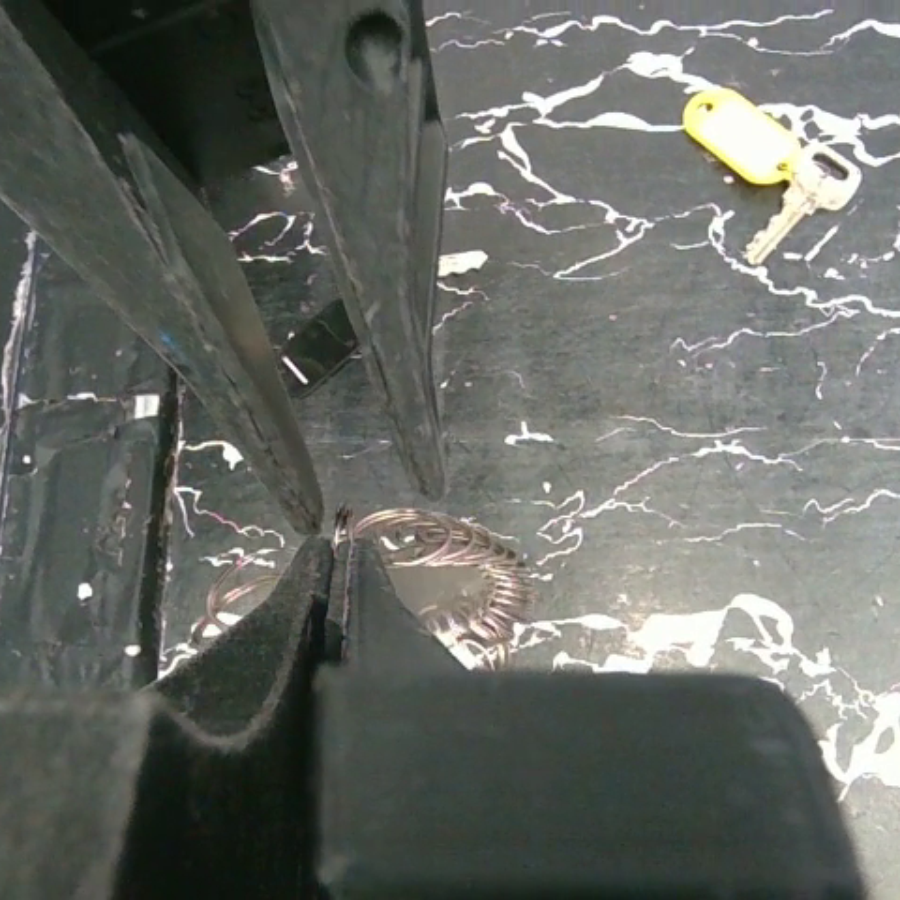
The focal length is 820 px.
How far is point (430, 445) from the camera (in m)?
0.143
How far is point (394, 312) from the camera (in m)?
0.128
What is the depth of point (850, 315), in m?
0.283
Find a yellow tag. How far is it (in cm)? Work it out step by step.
Pixel: (754, 145)
Endpoints: (690, 99), (789, 170)
Size in pixels = √((789 - 690)² + (170 - 99)²) = 122 px
Actual size ≈ 4.7 cm
Depth = focal length · actual size / size in pixels = 820 · 4.7 / 122 = 31.6 cm
